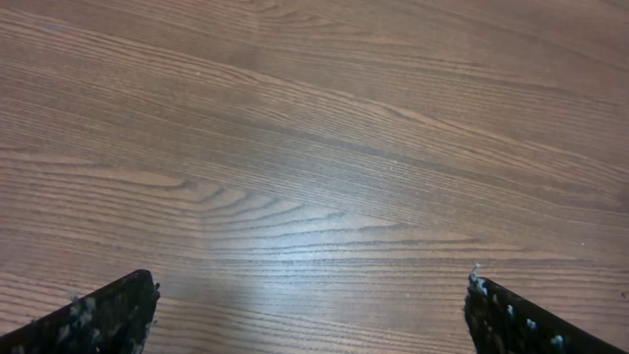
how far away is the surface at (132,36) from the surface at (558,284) 62.7 centimeters
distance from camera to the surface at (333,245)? 36.4 centimeters
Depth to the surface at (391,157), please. 41.6 centimeters
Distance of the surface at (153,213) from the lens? 33.4 centimeters
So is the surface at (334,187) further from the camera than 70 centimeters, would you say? No
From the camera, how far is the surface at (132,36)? 39.4 centimeters
